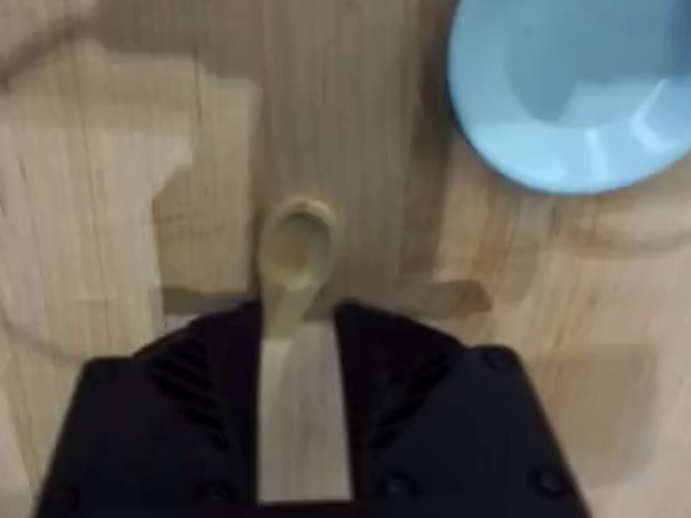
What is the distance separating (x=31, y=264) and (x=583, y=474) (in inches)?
8.53

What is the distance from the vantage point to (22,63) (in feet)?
0.543

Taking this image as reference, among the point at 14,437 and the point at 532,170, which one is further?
the point at 14,437

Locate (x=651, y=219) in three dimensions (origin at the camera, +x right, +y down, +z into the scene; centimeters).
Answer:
(9.4, -1.2, 20.1)

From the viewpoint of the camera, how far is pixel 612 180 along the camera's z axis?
183mm

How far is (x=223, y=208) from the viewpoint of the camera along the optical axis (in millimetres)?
188

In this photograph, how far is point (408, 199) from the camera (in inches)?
7.54

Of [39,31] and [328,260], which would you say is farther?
[328,260]

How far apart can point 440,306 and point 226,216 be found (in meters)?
0.077

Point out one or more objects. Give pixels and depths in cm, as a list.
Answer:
- spoon (299, 250): 19.7 cm

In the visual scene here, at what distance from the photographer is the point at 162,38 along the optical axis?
0.166 metres

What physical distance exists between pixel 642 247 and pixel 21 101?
193 millimetres

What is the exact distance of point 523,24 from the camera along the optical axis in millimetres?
166

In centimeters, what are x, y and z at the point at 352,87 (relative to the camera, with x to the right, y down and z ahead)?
(0.2, -4.8, 17.5)

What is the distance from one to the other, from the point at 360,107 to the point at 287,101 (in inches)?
0.82

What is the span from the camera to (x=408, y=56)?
0.173m

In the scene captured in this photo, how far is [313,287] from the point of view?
0.205m

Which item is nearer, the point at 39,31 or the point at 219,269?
the point at 39,31
